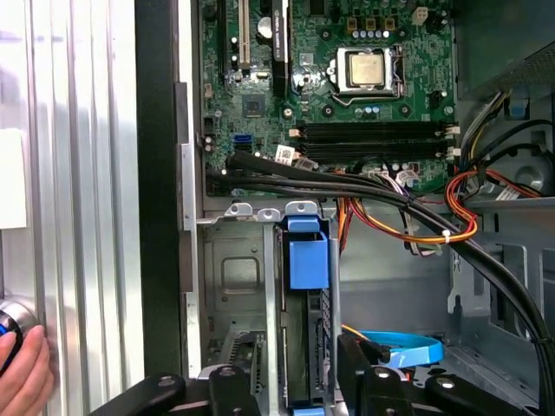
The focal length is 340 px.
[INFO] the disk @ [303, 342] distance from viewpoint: 19 centimeters
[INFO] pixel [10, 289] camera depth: 34 centimeters
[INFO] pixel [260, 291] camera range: 34 centimeters
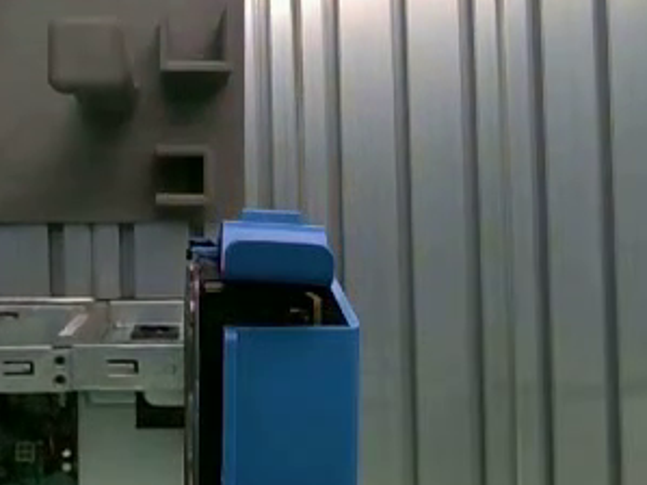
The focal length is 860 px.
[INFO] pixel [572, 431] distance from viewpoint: 52 centimeters
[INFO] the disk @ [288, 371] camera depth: 12 centimeters
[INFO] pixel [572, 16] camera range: 52 centimeters
